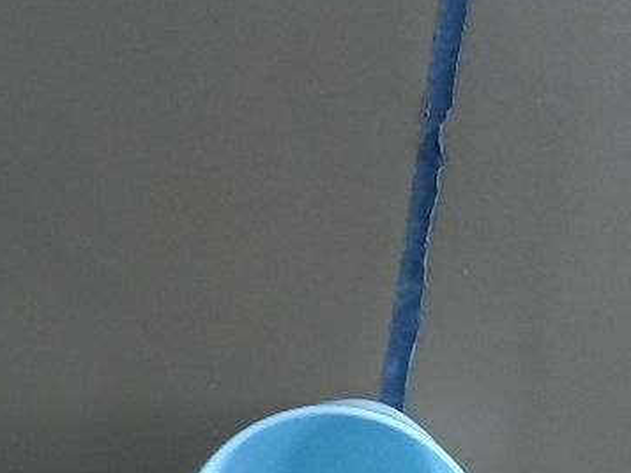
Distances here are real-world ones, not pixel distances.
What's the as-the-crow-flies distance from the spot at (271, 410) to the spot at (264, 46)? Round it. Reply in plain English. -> Straight-line distance, the spot at (271, 410) to the spot at (264, 46): 5 inches.
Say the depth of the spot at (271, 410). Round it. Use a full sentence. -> From the lens, the spot at (271, 410) is about 11 inches away.
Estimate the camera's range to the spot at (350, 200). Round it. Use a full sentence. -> The distance between the lens and the spot at (350, 200) is 11 inches.
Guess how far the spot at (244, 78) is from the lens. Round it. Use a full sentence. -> The spot at (244, 78) lies at roughly 11 inches from the camera.
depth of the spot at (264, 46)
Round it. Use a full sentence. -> The spot at (264, 46) lies at roughly 11 inches from the camera.
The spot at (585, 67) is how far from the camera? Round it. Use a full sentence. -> The camera sees the spot at (585, 67) at a depth of 11 inches.
